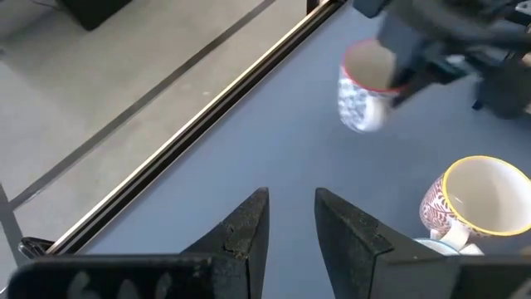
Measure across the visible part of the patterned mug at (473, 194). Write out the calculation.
Actual size ≈ 8.2 cm
Edges: (464, 158), (485, 236)
Apparent size = √((485 − 464)² + (236 − 158)²) = 81 px
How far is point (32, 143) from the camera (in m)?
1.807
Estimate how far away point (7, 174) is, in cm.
171.6
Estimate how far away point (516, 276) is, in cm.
3.6
